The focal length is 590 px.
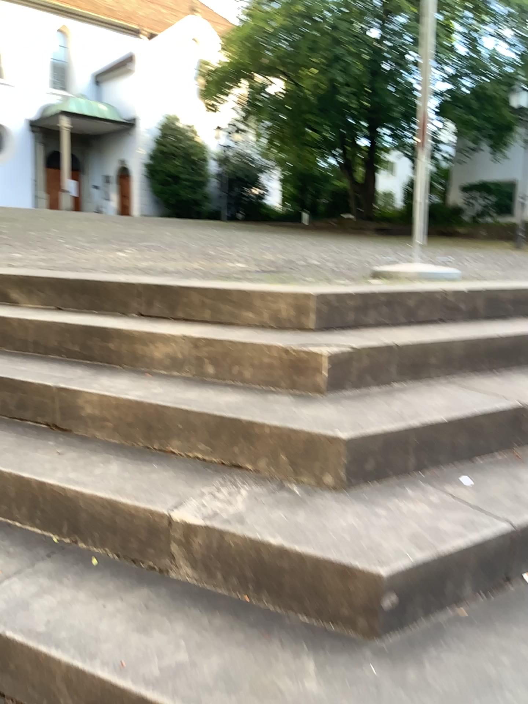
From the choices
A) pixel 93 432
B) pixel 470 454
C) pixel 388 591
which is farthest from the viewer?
pixel 93 432

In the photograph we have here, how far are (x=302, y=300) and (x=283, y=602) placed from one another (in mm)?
1300

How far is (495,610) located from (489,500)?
0.33 meters

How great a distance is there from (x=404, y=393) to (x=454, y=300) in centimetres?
103

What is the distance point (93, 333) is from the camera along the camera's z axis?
2.30 m

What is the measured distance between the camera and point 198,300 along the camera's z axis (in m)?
2.43

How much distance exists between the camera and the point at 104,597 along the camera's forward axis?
1265 mm

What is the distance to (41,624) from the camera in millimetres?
1169

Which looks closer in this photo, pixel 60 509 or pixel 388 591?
pixel 388 591

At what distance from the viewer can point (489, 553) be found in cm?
131

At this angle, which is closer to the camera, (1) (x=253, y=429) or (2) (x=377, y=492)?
(2) (x=377, y=492)

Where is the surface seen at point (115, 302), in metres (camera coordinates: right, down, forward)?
(-0.64, -0.18, 2.54)

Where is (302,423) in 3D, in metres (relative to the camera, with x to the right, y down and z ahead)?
(0.11, 0.22, 1.60)

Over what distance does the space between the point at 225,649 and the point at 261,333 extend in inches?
47.3

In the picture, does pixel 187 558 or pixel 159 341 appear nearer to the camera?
pixel 187 558

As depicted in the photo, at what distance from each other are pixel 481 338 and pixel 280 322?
34.7 inches

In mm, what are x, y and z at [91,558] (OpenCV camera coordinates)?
(-419, 521, 1434)

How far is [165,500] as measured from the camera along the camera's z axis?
141 cm

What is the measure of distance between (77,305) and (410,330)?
141 centimetres

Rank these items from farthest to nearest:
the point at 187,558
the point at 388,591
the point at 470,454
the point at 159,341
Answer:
the point at 159,341 → the point at 470,454 → the point at 187,558 → the point at 388,591

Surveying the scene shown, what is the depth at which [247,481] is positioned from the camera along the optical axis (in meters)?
1.54

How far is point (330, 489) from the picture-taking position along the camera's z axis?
1507 mm

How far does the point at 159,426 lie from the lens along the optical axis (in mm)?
1744
